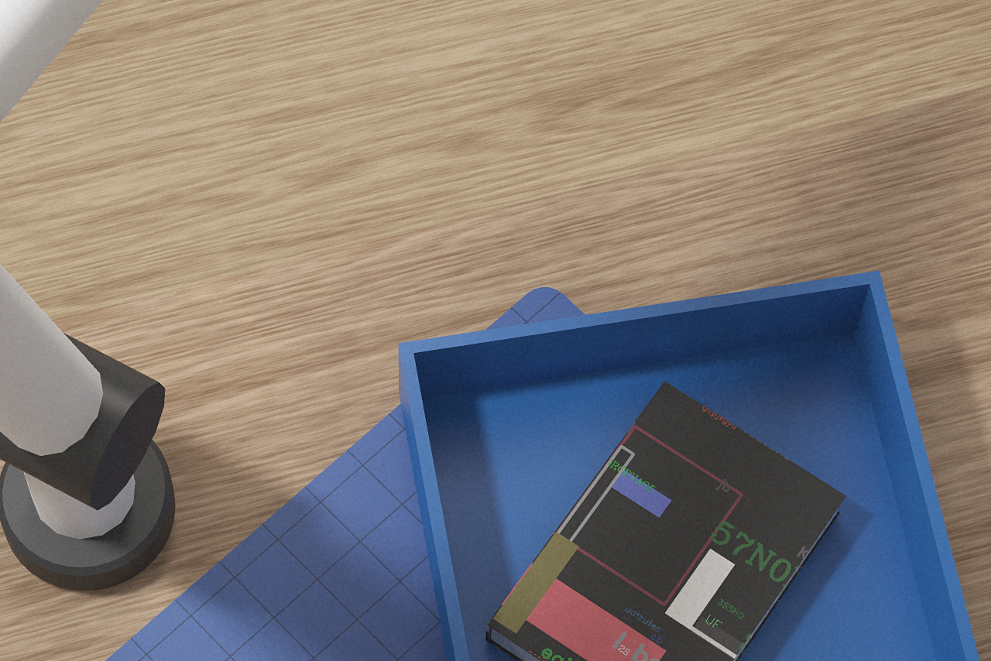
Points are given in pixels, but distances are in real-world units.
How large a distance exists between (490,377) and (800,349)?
0.200 meters

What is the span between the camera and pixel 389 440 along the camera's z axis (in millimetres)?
1827

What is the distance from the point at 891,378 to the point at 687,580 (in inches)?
6.89

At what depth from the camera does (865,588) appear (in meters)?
1.791

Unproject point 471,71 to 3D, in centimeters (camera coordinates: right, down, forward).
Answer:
(-2.3, -25.2, 285.0)

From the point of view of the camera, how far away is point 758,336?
6.040 feet

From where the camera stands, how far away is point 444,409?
6.014ft

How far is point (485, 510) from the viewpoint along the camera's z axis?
1.806m

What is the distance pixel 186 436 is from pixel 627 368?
0.918 ft

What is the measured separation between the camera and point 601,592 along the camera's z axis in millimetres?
1755

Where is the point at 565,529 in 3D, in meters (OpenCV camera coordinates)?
(0.042, 0.120, 1.771)

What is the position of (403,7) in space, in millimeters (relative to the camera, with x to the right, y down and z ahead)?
(-90, -318, 2878)

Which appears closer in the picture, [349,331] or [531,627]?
[531,627]

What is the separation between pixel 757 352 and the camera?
1855mm

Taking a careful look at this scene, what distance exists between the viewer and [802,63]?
2864mm

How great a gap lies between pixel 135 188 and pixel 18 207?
0.112 metres

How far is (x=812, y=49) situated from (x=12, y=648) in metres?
1.342

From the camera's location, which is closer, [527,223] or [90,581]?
[90,581]

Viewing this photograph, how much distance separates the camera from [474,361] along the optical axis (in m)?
1.798

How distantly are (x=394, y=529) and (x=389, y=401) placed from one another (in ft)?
0.284
